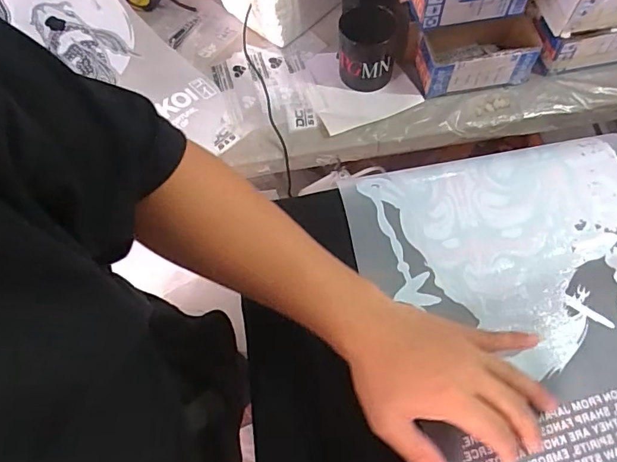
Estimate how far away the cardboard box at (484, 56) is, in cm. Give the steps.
Endpoints: (413, 67), (541, 45)
True size ≈ 18.9 cm
Apparent size = √((541 − 413)² + (67 − 45)²) = 130 px
Focal length ≈ 470 px
Depth = focal length × true size ÷ apparent size = 470 × 18.9 ÷ 130 = 68.3 cm
